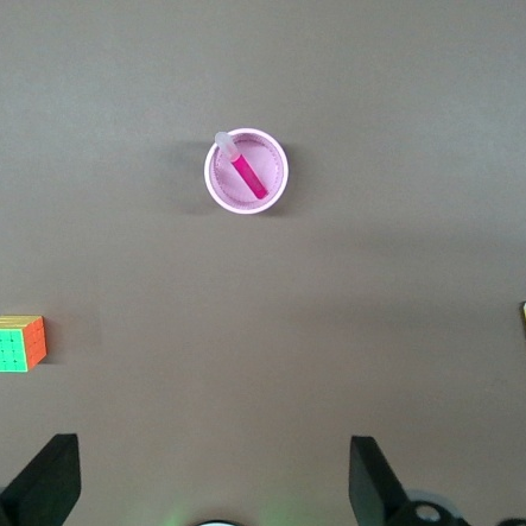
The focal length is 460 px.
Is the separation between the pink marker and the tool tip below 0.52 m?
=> Yes.
